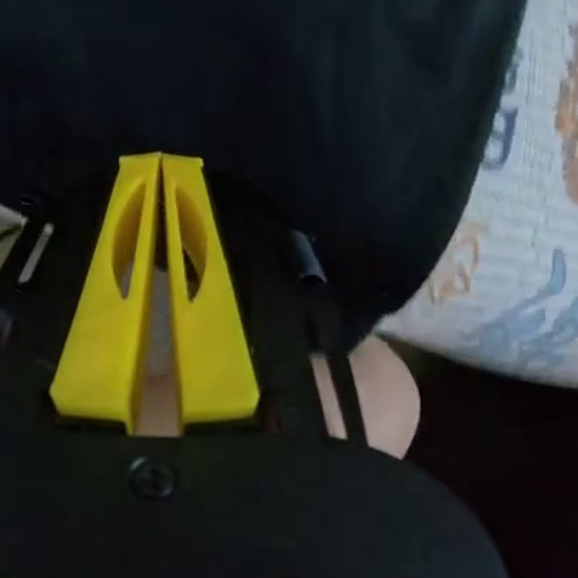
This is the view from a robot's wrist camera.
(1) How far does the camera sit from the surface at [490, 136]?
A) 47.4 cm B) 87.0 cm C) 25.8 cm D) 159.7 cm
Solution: C
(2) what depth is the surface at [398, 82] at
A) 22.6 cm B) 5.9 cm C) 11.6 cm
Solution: A
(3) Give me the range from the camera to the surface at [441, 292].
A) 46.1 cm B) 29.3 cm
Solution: B
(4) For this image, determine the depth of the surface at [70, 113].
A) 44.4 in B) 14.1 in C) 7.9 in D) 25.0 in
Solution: C
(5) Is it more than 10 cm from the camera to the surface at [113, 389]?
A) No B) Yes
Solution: A
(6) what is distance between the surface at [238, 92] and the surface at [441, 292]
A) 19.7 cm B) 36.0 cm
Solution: A
